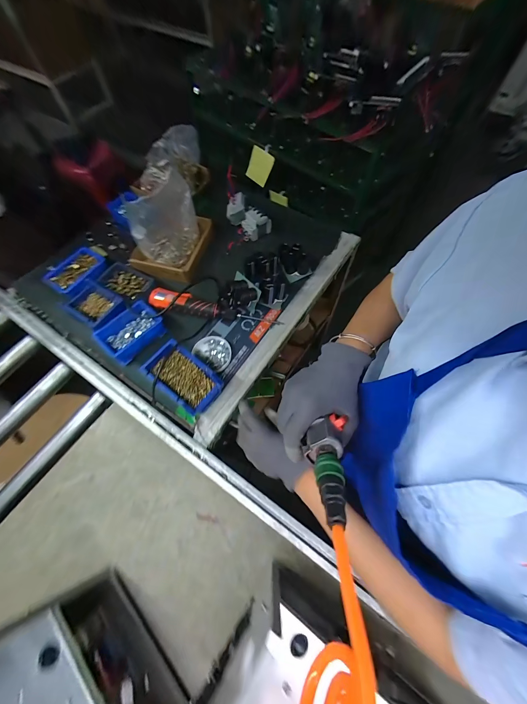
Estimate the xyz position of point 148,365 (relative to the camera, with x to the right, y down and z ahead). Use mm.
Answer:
(-260, 31, 594)

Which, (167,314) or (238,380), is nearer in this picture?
(238,380)

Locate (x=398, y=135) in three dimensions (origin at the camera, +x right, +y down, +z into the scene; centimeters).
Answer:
(40.8, -65.7, 80.6)

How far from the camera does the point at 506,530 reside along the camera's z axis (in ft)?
0.595

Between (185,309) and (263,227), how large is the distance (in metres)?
0.360

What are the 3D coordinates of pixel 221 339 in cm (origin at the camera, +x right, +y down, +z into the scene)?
(-10.9, -3.2, 68.8)

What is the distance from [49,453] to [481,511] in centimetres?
79.1

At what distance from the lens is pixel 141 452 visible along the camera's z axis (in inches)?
23.18

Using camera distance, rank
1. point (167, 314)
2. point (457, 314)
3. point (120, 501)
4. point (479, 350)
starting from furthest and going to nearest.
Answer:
point (167, 314), point (120, 501), point (457, 314), point (479, 350)

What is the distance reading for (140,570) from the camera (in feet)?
1.649

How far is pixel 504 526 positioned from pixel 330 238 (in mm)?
1033

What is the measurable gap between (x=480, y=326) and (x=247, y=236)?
30.71 inches

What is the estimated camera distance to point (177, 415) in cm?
61.0

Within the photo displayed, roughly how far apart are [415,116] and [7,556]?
1457 mm

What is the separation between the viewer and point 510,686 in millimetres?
206

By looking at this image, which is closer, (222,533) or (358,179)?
(222,533)

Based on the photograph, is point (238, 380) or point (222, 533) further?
point (238, 380)

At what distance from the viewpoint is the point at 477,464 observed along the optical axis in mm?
185

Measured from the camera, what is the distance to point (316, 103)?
0.951m

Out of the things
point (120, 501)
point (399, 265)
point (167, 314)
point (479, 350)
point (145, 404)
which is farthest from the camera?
point (167, 314)

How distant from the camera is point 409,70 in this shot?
73.0 centimetres

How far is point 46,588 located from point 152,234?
2.819ft

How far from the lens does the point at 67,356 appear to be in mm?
713
